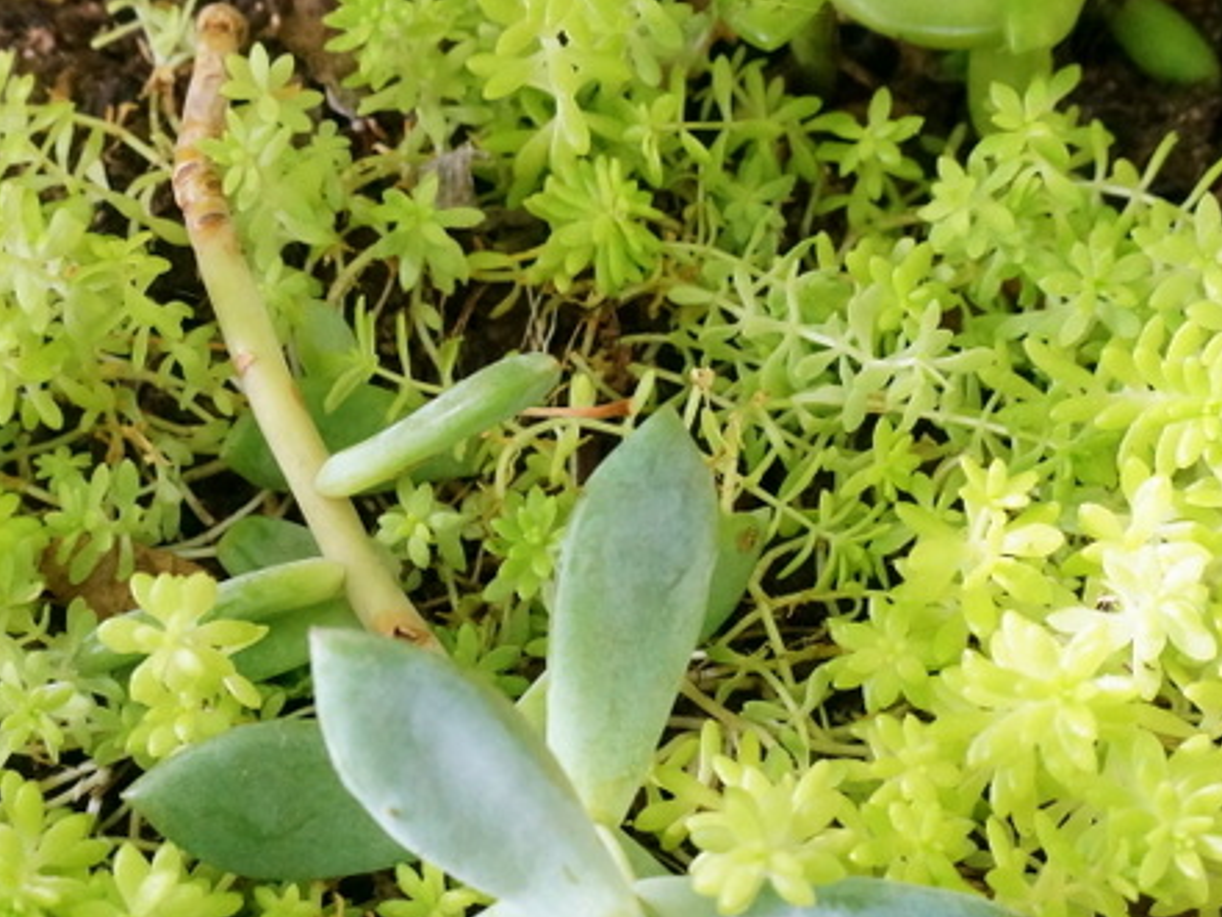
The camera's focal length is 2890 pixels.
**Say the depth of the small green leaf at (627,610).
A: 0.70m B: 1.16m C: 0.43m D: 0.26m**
D

